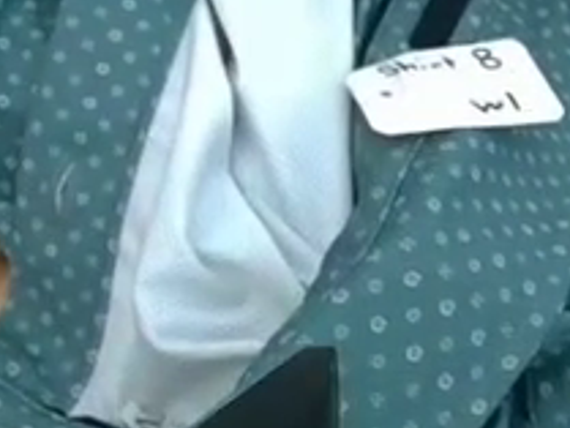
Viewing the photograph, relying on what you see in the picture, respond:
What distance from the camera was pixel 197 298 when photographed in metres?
0.231

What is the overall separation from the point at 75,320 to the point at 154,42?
0.079 metres

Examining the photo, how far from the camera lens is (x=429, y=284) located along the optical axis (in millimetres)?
210

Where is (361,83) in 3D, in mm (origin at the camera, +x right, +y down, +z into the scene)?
(21, -35, 239)

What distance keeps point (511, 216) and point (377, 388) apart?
0.198 ft

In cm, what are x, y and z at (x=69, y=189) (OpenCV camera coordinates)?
(-5.6, -0.6, 24.0)

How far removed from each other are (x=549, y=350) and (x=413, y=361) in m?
0.040

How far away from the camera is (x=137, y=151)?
9.50 inches

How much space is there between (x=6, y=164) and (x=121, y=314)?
62 mm

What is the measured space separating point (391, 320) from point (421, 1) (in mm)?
110

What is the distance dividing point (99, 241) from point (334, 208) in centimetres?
6.1

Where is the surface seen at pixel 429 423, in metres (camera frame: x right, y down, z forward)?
(0.033, 0.048, 0.198)

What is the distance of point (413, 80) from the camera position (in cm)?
24.1

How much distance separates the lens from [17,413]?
9.09 inches

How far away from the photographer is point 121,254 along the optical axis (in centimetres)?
23.2

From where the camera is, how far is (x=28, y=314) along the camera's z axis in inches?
9.29

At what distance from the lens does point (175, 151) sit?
0.238 meters

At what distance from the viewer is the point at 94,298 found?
0.231m
